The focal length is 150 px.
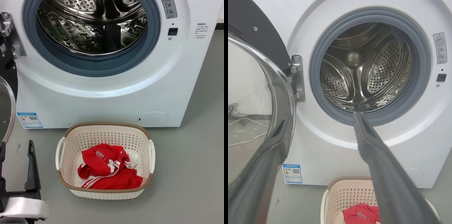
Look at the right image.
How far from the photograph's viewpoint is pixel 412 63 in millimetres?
449

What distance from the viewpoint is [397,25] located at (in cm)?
38.1

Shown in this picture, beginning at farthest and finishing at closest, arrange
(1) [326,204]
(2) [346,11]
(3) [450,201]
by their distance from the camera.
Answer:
1. (3) [450,201]
2. (1) [326,204]
3. (2) [346,11]

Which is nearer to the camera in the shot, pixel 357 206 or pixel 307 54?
pixel 307 54

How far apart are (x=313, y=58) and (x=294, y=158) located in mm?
365

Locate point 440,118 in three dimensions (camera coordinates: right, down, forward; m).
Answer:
(0.303, 0.018, 0.487)

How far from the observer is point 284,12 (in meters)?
0.346

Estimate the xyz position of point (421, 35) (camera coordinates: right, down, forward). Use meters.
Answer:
(0.205, -0.193, 0.393)

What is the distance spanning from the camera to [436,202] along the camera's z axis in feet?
2.063

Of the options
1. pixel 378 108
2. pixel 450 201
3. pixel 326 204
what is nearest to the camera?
pixel 326 204

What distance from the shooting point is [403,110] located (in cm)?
49.6

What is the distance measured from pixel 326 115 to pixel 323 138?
3.32 inches

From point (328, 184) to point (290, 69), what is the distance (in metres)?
0.478

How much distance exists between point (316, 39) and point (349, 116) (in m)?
0.253

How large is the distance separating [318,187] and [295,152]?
21.5 cm

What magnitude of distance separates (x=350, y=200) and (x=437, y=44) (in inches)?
22.06

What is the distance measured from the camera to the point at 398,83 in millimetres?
496

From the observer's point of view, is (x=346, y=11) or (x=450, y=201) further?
(x=450, y=201)

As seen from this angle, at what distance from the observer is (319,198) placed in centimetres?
60.7

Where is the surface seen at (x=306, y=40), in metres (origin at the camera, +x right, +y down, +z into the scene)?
(-0.091, -0.192, 0.399)

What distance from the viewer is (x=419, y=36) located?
39.6 centimetres

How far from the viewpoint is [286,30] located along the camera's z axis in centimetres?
36.6

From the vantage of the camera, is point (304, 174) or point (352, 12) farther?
point (304, 174)
